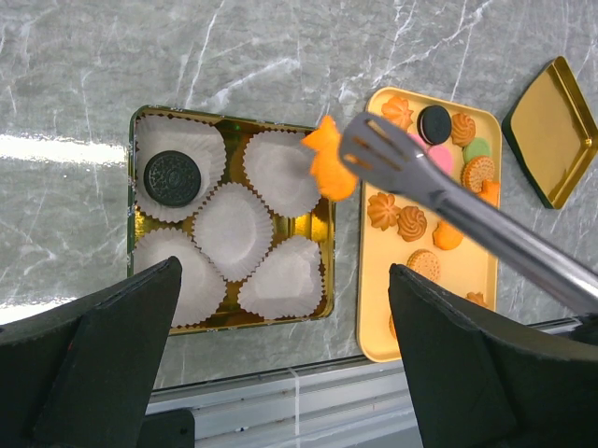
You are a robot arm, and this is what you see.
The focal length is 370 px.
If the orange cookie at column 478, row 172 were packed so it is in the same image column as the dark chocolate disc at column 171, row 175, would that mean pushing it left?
yes
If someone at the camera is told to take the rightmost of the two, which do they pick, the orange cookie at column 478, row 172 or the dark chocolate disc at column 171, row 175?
the orange cookie
